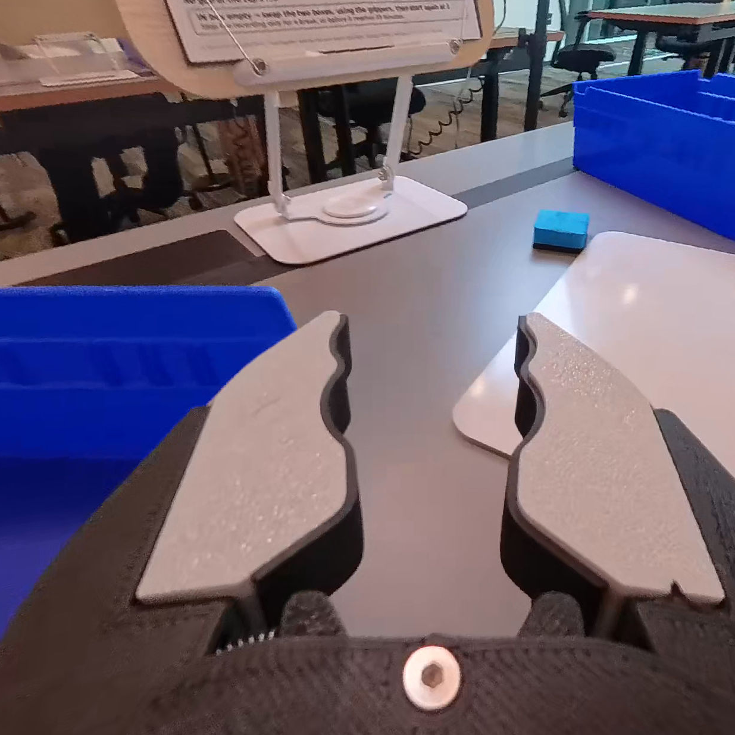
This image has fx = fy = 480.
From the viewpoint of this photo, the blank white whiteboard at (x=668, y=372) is 29.5 cm away.
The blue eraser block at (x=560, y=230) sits 42.8 cm from the camera.
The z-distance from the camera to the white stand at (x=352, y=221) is 51.7 cm.
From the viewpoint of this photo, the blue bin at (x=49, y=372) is 26.2 cm away.
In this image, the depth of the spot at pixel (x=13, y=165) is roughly 349.5 cm.
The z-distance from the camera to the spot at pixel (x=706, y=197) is 42.7 cm.
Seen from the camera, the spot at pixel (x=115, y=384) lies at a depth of 26.2 cm.
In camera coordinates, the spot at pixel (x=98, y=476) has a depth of 29.0 cm.
